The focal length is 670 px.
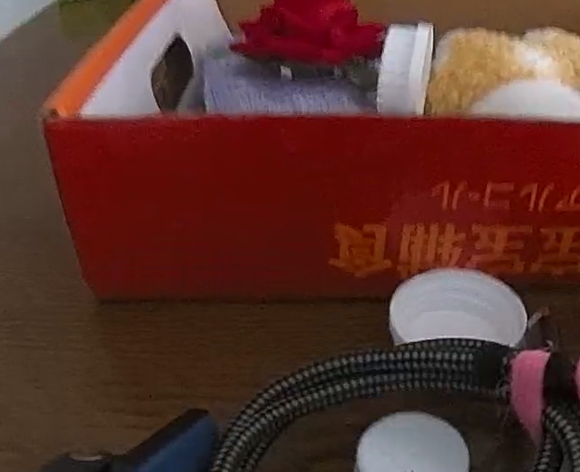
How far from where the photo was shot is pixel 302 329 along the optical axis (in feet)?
0.717

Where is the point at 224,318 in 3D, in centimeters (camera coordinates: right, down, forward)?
(-2.3, 2.8, 22.6)

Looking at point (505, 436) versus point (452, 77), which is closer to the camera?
point (505, 436)

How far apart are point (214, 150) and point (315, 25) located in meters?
0.091

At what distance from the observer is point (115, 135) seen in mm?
190

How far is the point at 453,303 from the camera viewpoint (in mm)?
199

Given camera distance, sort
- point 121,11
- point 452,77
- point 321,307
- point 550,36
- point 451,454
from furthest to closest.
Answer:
point 121,11, point 550,36, point 452,77, point 321,307, point 451,454

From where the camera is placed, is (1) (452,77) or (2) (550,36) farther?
(2) (550,36)

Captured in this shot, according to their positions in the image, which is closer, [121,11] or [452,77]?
[452,77]

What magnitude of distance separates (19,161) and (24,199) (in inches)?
1.72

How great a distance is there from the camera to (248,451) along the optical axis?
5.70 inches

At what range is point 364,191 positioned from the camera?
19.6 centimetres

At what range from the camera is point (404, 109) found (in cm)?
25.8

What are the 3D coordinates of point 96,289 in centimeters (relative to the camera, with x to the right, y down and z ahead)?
(-7.0, 1.8, 23.1)

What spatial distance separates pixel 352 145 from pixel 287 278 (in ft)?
0.183

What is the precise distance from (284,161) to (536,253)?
8.7 centimetres

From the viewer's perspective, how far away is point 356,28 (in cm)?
26.5

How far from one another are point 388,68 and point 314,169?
76 millimetres

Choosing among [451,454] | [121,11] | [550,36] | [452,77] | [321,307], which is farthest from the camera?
[121,11]

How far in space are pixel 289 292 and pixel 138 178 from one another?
0.064 metres

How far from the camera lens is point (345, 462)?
0.573 feet

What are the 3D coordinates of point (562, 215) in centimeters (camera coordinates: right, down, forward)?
(8.5, -0.7, 19.6)

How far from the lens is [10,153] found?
13.44 inches
